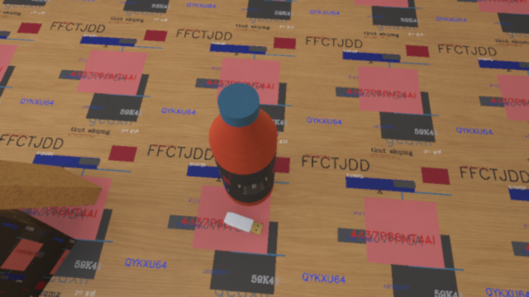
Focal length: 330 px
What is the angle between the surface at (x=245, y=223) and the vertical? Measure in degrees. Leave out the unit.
89
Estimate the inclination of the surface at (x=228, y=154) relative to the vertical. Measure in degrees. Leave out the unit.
25
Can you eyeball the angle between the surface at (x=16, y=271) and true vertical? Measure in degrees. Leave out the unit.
0
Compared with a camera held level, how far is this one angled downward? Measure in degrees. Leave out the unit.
66
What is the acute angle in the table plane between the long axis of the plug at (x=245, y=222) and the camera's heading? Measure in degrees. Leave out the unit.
70
